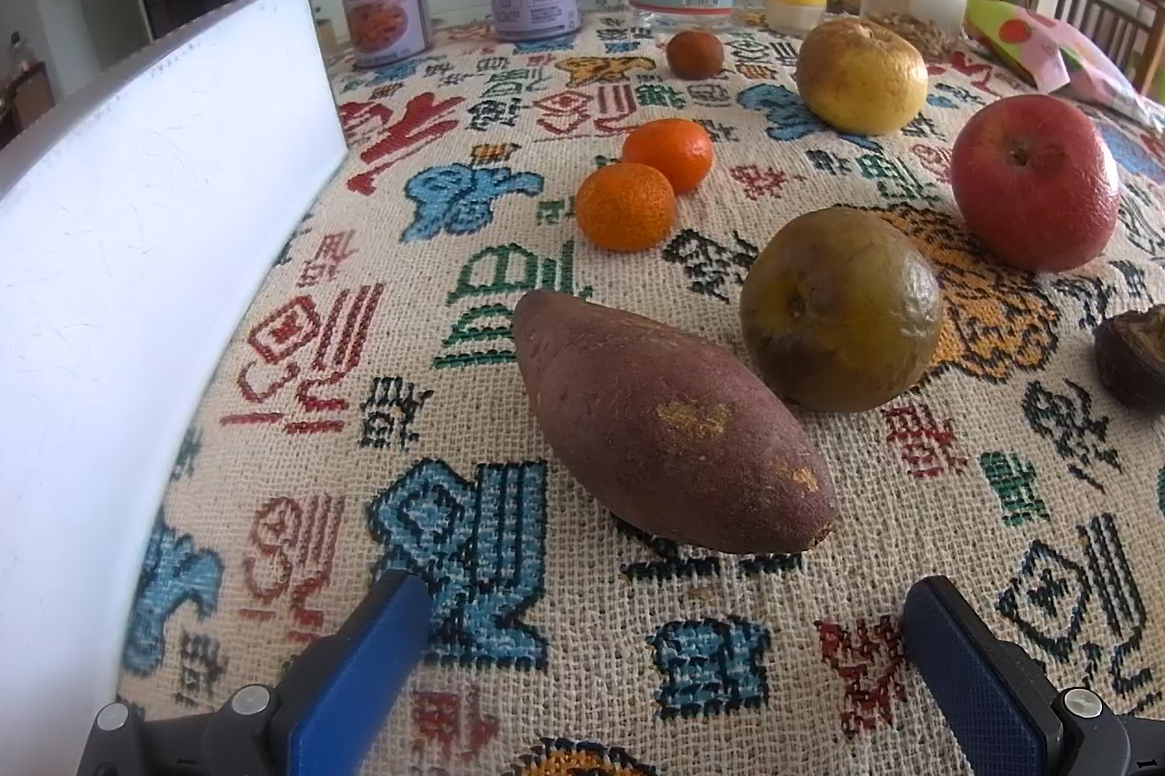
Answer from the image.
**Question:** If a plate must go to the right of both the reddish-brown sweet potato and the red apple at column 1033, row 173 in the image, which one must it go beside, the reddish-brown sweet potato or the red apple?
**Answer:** the red apple

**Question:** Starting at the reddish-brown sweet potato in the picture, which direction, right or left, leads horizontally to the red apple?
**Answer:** right

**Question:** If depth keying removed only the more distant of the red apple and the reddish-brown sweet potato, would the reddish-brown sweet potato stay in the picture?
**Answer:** yes

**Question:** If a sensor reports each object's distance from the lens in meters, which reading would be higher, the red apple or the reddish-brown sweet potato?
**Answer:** the red apple

